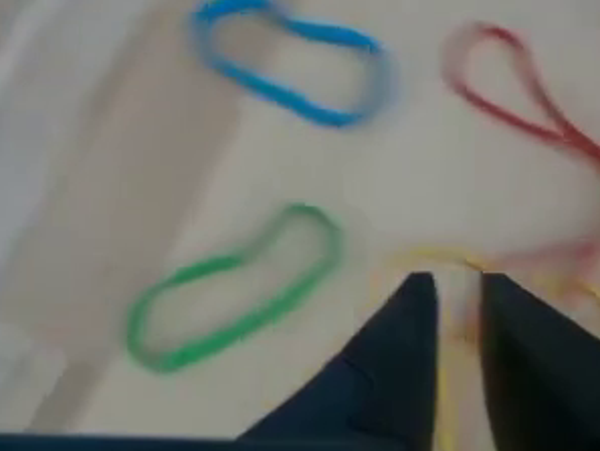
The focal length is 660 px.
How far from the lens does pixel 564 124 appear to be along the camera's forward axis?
0.212m

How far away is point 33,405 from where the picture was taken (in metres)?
0.213

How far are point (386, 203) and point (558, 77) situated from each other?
0.246ft

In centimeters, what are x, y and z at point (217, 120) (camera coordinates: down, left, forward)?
(-3.6, 2.8, 22.8)

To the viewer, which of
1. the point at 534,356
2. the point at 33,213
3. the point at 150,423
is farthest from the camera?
the point at 33,213

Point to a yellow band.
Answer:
(435,255)

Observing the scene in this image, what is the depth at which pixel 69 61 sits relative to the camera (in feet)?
0.788

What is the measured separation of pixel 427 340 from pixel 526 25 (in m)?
0.179

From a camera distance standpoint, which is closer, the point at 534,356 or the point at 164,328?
the point at 534,356

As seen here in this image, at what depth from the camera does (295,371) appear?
0.205 meters

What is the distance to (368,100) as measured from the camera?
22.3 cm

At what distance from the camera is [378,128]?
0.722 ft

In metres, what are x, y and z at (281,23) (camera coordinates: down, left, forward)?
(-0.073, 0.006, 0.234)

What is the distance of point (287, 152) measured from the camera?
222 mm

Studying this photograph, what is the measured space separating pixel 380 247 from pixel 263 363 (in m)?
0.051

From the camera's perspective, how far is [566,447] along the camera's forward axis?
6.4 centimetres

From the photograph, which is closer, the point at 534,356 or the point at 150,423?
the point at 534,356

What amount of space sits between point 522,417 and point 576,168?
0.152 m
